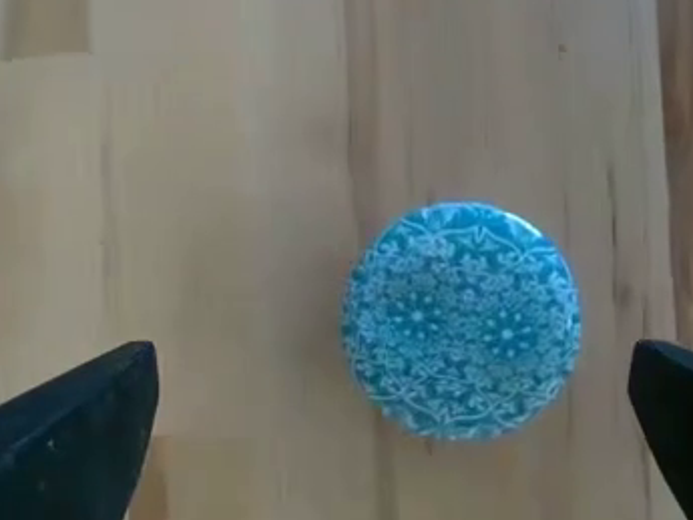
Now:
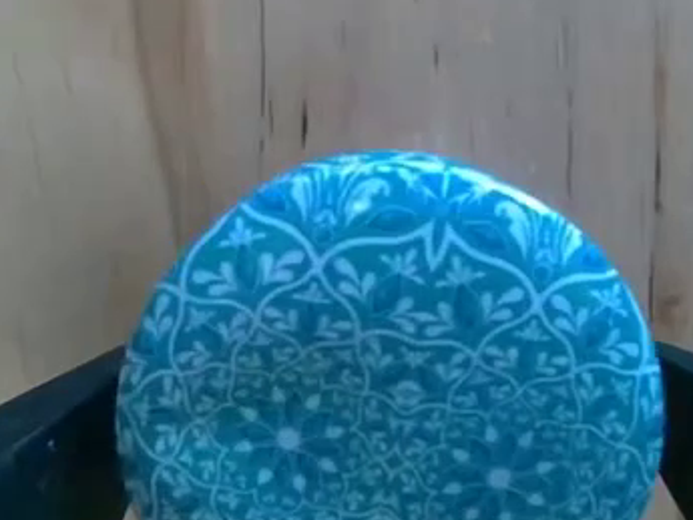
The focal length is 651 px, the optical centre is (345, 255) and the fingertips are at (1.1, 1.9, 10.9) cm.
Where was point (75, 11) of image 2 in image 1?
[313, 136]
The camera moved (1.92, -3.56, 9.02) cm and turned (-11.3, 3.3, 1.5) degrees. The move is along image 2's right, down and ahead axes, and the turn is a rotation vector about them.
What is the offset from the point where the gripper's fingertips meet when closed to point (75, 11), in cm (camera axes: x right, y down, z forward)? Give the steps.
In image 1: (313, 136)
Lens distortion: small
With the camera's turn undone = (313, 136) rotated by (11.3, -3.3, -1.5) degrees = (267, -3)
Disparity in x = 267 - 75 = 192 px
Pixels from centre = 267 - 345 = -78 px
Depth = (focal length × move right - pixels from centre × move ahead) / disparity = (651 × 1.92 - (-78) × 9.02) / 192 = (1249.92 - (-703.56)) / 192 = 1953.48 / 192 = 10.2 cm
Right of the camera = (x - centre x) × depth / focal length = (75 - 345) × 10.2 / 651 = -4.2 cm
Down from the camera = (y - centre y) × depth / focal length = (11 - 255) × 10.2 / 651 = -3.8 cm
From the fingertips = (right, down, depth) - fingertips = (-4.2, -3.8, 10.2) - (1.1, 1.9, 10.9) = (-5.3, -5.7, -0.7) cm
Between the fingers? no
